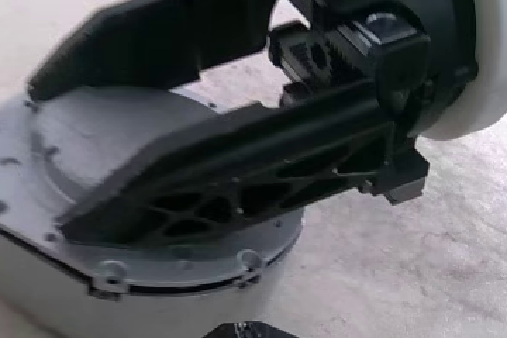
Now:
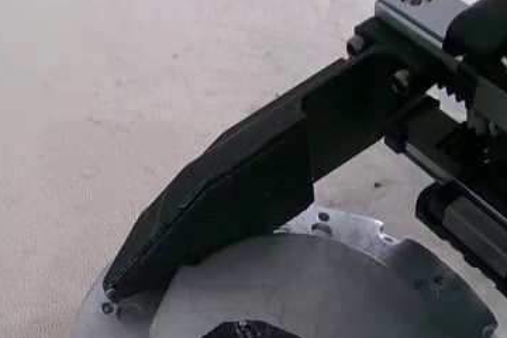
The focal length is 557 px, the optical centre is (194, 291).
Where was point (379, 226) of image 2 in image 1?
hidden
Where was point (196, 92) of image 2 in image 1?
hidden
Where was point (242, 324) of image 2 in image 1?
on the gripper
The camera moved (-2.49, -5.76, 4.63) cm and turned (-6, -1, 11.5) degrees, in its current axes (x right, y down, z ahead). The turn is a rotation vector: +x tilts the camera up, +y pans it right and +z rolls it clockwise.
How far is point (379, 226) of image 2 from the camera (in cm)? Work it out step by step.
Match in image 1: hidden, so can't triangulate
Estimated depth ≈ 13.4 cm
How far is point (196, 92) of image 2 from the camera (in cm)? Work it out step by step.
Match in image 1: hidden, so can't triangulate
Estimated depth ≈ 18.8 cm
